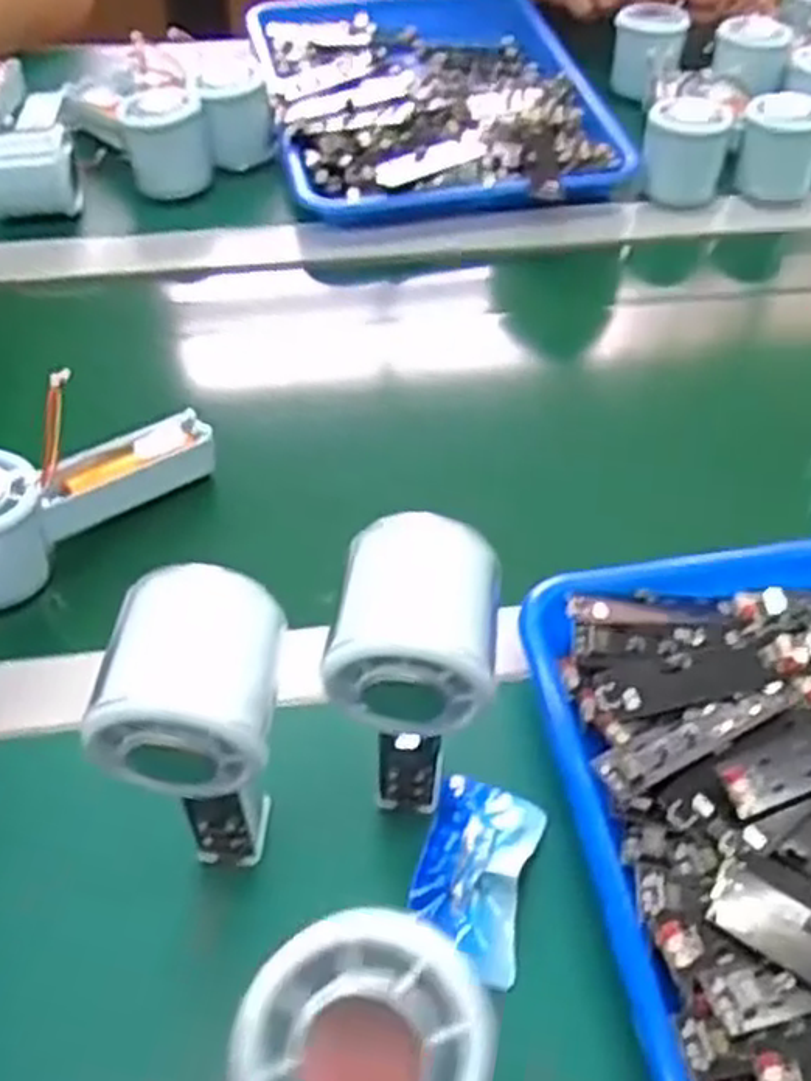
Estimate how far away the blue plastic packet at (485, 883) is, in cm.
42.9
